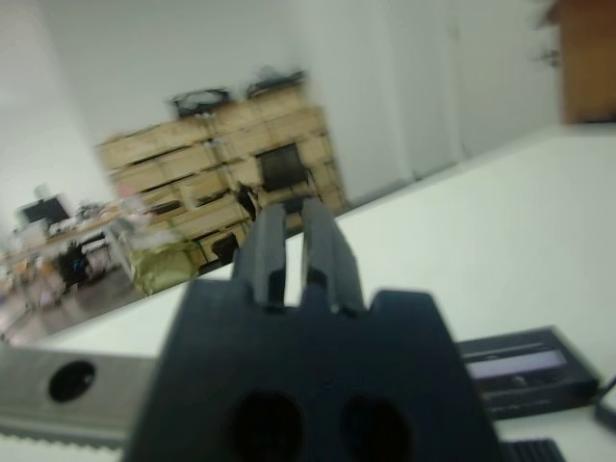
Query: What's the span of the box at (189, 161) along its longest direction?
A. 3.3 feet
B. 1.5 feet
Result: B
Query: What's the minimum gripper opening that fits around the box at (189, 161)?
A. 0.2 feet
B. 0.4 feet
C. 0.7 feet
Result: C
